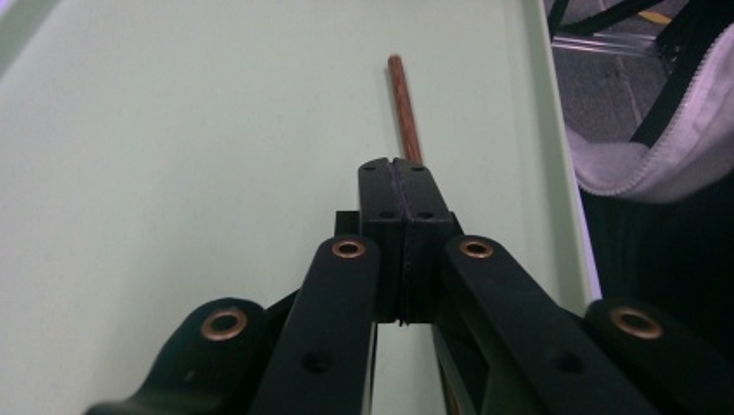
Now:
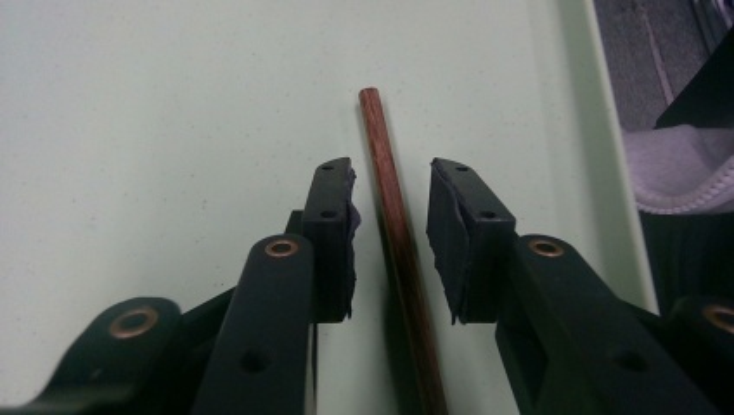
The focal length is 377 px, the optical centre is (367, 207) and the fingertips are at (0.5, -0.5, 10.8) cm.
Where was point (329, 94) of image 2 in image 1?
[365, 60]
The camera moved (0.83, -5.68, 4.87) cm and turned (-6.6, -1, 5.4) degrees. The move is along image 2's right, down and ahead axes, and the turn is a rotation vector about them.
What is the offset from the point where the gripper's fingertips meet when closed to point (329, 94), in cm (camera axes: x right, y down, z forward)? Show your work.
Match in image 1: (365, 60)
Lens distortion: small
Corrected for the turn = (365, 60) rotated by (6.6, 1, -5.4) degrees = (355, 8)
Parallax in y = 8 - 94 = -86 px
Pixels from centre = 8 - 207 = -199 px
Depth = (focal length * move down - pixels from centre * move ahead) / parallax = (377 * (-5.68) - (-199) * 4.87) / (-86) = (-2141.36 - (-969.13)) / (-86) = -1172.23 / (-86) = 13.6 cm
Right of the camera = (x - centre x) * depth / focal length = (329 - 367) * 13.6 / 377 = -1.4 cm
Down from the camera = (y - centre y) * depth / focal length = (94 - 207) * 13.6 / 377 = -4.1 cm
Offset = (right, down, depth) - fingertips = (-1.4, -4.1, 13.6) - (0.5, -0.5, 10.8) = (-1.9, -3.6, 2.8) cm
Between the fingers? no
